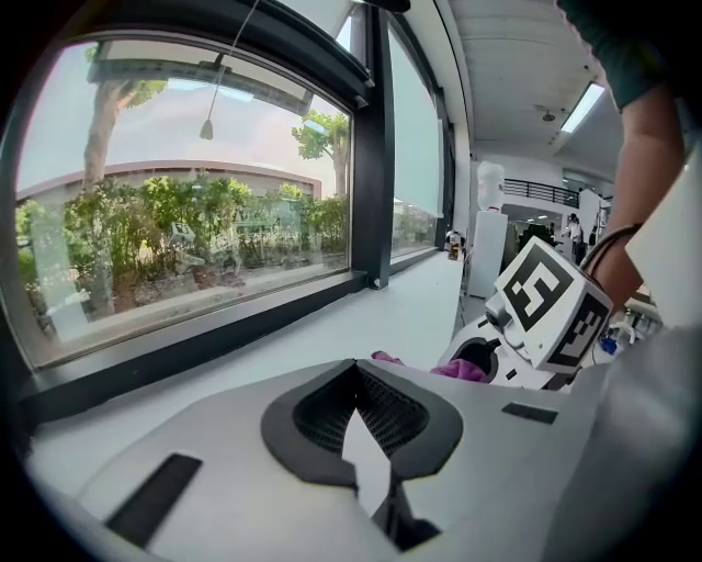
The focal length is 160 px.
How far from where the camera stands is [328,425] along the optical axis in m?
0.07

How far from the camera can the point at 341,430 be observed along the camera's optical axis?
8.2 centimetres

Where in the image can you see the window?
(188,220)

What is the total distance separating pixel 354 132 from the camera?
1.498ft

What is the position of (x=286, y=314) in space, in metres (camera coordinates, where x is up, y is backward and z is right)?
(-0.072, -0.323, -0.135)

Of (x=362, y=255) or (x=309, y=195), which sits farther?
(x=362, y=255)

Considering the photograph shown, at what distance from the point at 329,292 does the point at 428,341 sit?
0.26 meters

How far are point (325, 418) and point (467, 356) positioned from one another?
17.4 centimetres

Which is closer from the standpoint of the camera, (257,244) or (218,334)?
(218,334)

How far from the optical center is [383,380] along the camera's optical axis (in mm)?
76

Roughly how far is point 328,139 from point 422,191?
102.2 cm

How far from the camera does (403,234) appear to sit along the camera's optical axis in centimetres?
96.8

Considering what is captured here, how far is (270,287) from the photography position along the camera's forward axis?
1.245 feet

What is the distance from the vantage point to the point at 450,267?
975 millimetres

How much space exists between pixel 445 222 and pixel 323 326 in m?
1.99

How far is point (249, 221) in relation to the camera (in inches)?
12.30

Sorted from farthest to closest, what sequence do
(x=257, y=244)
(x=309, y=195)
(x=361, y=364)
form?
(x=309, y=195) > (x=257, y=244) > (x=361, y=364)

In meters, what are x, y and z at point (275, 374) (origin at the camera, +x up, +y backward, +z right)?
(-0.141, -0.212, -0.113)
